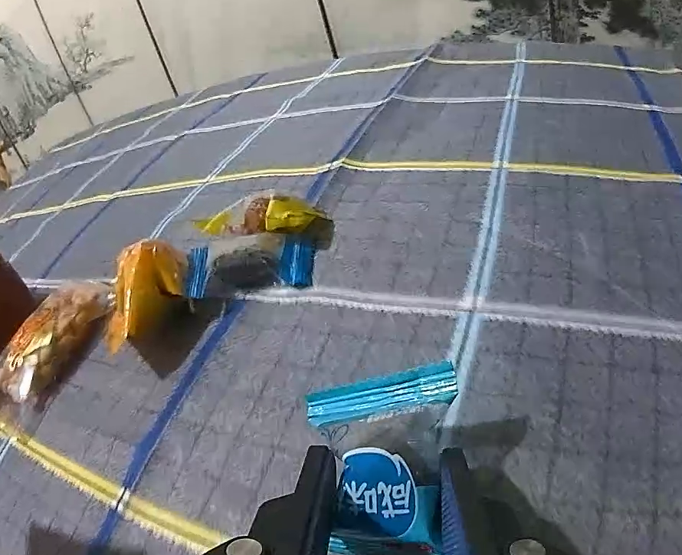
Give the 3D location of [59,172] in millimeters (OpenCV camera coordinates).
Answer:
(-386, -154, 555)

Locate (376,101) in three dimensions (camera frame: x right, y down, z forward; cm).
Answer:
(2.7, -14.4, 36.7)

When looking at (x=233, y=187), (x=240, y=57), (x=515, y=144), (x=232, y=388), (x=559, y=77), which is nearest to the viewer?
(x=232, y=388)

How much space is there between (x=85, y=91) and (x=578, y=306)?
1.675m

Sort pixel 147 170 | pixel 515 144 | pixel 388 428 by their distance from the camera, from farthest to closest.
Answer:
pixel 147 170 → pixel 515 144 → pixel 388 428

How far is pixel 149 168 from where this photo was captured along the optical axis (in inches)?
15.88

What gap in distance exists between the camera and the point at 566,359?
0.142 metres

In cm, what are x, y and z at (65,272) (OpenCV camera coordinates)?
(-20.0, -0.9, 30.1)

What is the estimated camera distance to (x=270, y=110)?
42.5cm

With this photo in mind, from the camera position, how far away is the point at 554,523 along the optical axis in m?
0.104

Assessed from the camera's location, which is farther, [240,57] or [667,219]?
[240,57]

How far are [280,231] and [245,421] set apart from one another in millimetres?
96

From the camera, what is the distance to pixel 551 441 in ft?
0.403

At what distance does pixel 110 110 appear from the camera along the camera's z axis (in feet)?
4.497

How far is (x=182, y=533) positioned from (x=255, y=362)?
72mm

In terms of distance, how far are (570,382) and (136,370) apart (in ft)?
0.583

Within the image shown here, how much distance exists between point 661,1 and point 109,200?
39.92 inches

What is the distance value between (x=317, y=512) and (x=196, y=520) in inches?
2.75

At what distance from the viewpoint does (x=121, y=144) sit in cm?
52.4

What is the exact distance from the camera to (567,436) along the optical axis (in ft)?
0.401

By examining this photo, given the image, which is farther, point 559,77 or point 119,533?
point 559,77

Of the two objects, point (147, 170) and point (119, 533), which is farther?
point (147, 170)

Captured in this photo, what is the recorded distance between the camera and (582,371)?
0.137 metres
